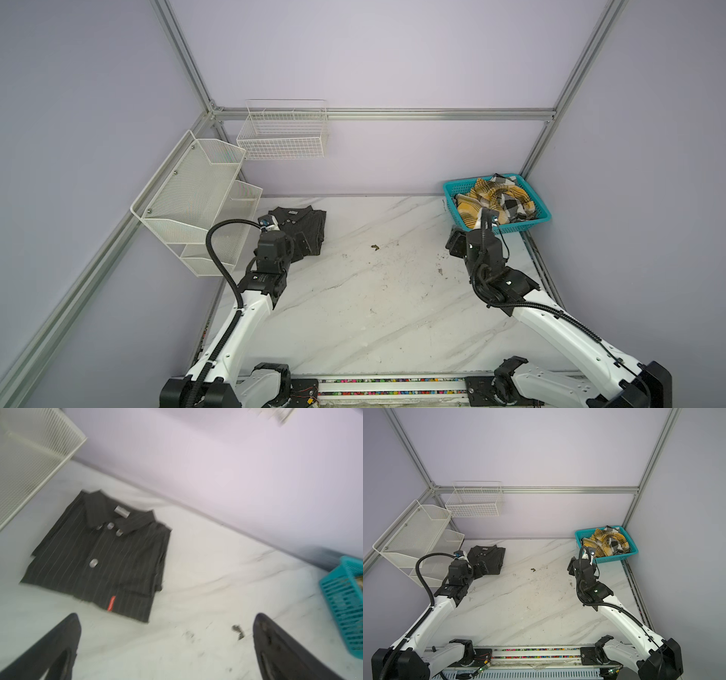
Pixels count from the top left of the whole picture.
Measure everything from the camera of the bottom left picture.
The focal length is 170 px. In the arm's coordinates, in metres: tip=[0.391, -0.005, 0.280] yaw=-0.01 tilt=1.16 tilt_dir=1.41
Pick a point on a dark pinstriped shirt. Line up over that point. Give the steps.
Dark pinstriped shirt: pixel (102, 557)
Going straight down, the gripper lands at: (116, 658)
Offset right in the image ≈ -0.055 m
Offset up in the image ≈ 0.139 m
Image right, in the arm's axes = (cos(yaw), sin(yaw)) = (cos(-0.01), sin(-0.01)) = (1.000, -0.010)
Image up, in the arm's axes = (-sin(yaw), cos(yaw)) = (0.010, 1.000)
Move = offset right * image right + offset up * image up = -0.055 * (1.000, -0.010) + 0.139 * (0.010, 1.000) = (-0.054, 0.140) m
Goal = tip + move = (0.391, -0.005) + (-0.054, 0.140) = (0.337, 0.135) m
Length of the move = sqrt((-0.054)^2 + 0.140^2) = 0.150 m
Lined up to begin with (within 0.02 m)? 0.150 >= 0.02, so no
